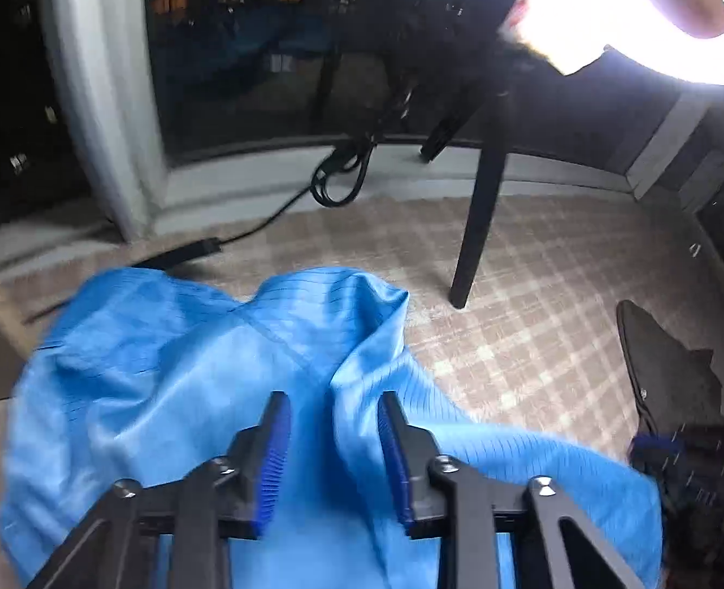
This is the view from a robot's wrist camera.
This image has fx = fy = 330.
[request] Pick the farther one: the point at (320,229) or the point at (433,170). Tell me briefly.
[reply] The point at (433,170) is more distant.
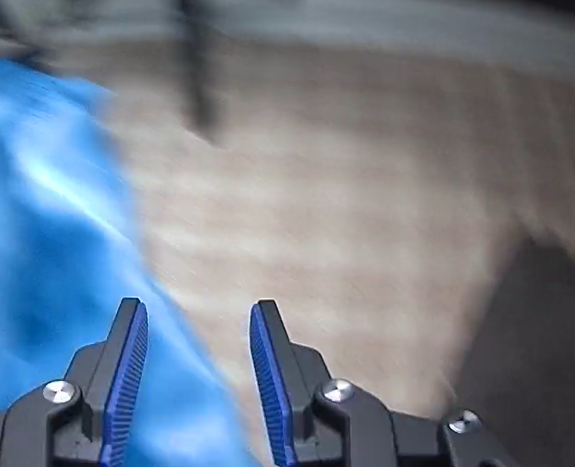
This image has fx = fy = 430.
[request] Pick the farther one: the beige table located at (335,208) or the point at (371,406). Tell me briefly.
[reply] The beige table located at (335,208) is more distant.
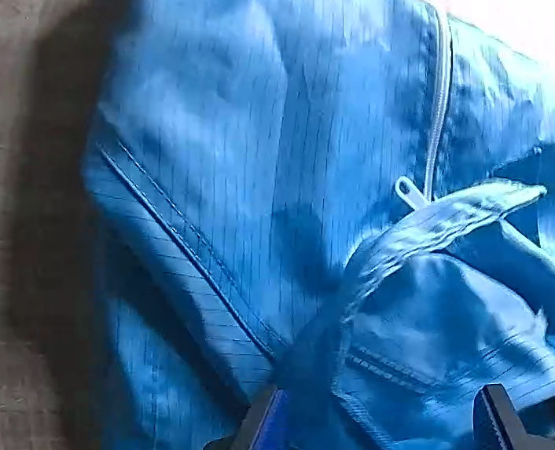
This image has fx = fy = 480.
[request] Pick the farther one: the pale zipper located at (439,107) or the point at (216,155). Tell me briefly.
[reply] The pale zipper located at (439,107) is more distant.
